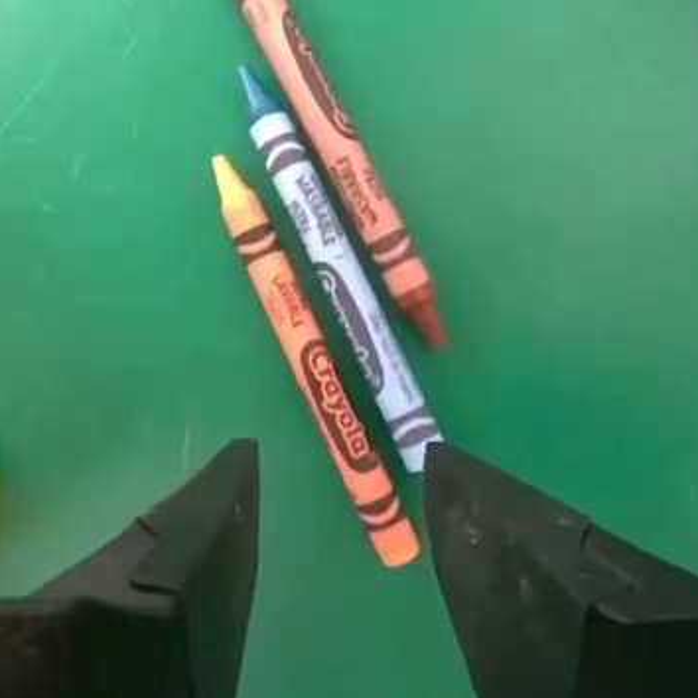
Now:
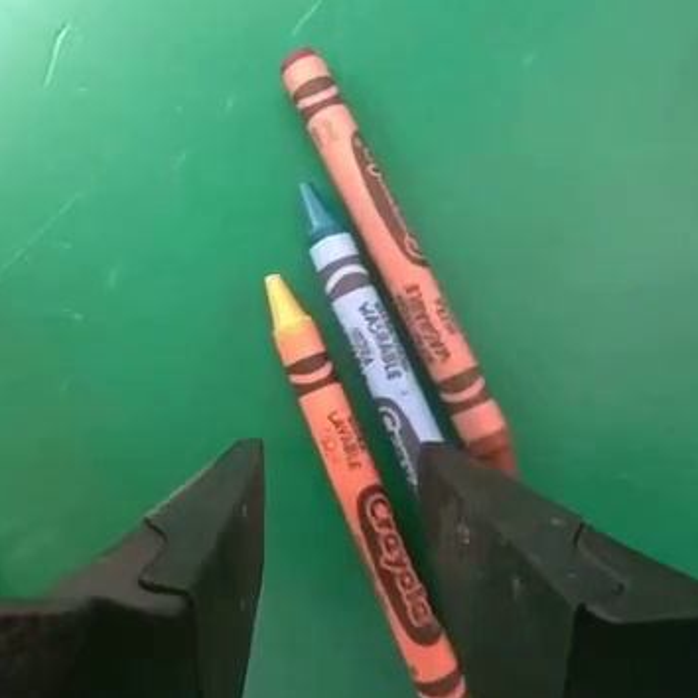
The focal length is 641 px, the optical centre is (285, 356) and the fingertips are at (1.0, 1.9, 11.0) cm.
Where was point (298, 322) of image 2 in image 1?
[243, 197]
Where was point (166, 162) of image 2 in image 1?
[115, 51]
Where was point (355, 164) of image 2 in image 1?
[288, 44]
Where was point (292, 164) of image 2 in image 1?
[230, 47]
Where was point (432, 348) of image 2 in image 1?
[363, 213]
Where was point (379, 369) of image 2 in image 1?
[316, 237]
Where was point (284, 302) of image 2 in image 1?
[230, 180]
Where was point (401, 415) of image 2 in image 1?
[337, 277]
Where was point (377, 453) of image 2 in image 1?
[318, 311]
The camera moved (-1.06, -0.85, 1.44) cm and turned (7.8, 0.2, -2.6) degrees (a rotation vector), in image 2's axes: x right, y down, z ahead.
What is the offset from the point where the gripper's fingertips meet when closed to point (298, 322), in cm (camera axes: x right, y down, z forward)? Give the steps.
Same point in image 1: (243, 197)
Lens distortion: small
Corrected for the turn = (243, 197) rotated by (-7.8, -0.2, 2.6) degrees = (247, 285)
Shift in x = 247 − 298 = -51 px
Pixels from centre = 247 − 285 = -38 px
Depth = (focal length × move right − pixels from centre × move ahead) ÷ shift = (641 × (-1.06) − (-38) × 1.44) ÷ (-51) = (-679.46 − (-54.72)) ÷ (-51) = -624.74 ÷ (-51) = 12.2 cm
Right of the camera = (x − centre x) × depth ÷ focal length = (298 − 285) × 12.2 ÷ 641 = 0.2 cm
Down from the camera = (y − centre y) × depth ÷ focal length = (322 − 356) × 12.2 ÷ 641 = -0.6 cm
Offset = (right, down, depth) − fingertips = (0.2, -0.6, 12.2) − (1.0, 1.9, 11.0) = (-0.8, -2.5, 1.2) cm
If I closed now, would that point be between the fingertips? no
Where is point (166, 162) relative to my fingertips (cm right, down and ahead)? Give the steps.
Same point in image 1: (115, 51)
Lens distortion: small
Corrected for the turn = (115, 51) rotated by (-7.8, -0.2, 2.6) degrees = (133, 145)
Shift in x = 133 − 166 = -33 px
Pixels from centre = 133 − 285 = -152 px
Depth = (focal length × move right − pixels from centre × move ahead) ÷ shift = (641 × (-1.06) − (-152) × 1.44) ÷ (-33) = (-679.46 − (-218.88)) ÷ (-33) = -460.58 ÷ (-33) = 14.0 cm
Right of the camera = (x − centre x) × depth ÷ focal length = (166 − 285) × 14.0 ÷ 641 = -2.6 cm
Down from the camera = (y − centre y) × depth ÷ focal length = (162 − 356) × 14.0 ÷ 641 = -4.2 cm
Offset = (right, down, depth) − fingertips = (-2.6, -4.2, 14.0) − (1.0, 1.9, 11.0) = (-3.6, -6.1, 3.0) cm
If I closed now, would that point be between the fingertips? no
